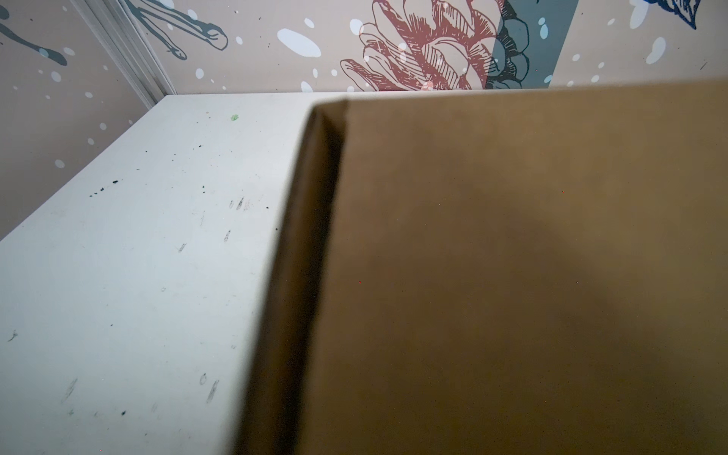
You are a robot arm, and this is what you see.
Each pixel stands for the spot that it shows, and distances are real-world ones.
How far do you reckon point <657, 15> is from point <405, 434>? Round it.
around 0.50 metres
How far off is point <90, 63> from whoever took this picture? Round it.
around 0.37 metres
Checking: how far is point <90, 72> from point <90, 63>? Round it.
around 0.01 metres
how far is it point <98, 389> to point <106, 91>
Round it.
around 0.43 metres
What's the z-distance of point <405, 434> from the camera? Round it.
around 0.12 metres
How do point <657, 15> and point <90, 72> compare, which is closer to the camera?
point <657, 15>
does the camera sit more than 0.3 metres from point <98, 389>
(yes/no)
no
